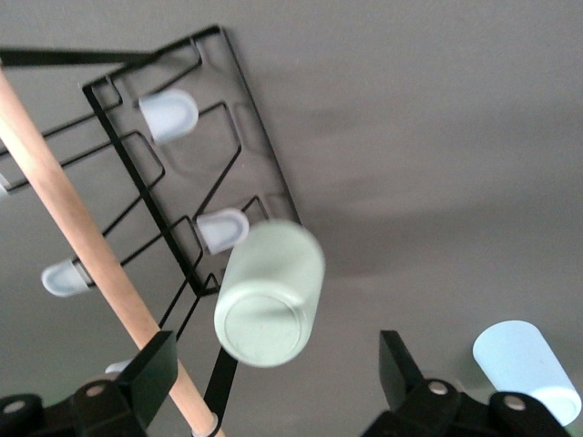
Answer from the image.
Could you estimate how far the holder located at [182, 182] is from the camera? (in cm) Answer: 33.1 cm.
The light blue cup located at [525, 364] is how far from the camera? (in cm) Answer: 34.0 cm.
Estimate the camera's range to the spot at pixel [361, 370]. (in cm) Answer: 42.0 cm.
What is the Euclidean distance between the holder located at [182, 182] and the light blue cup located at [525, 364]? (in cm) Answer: 37.4 cm.
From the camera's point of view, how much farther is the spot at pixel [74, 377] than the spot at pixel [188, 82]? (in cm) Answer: 14.2 cm.
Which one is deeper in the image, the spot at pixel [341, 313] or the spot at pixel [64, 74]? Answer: The spot at pixel [341, 313].
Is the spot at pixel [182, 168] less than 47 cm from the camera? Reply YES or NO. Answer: YES.
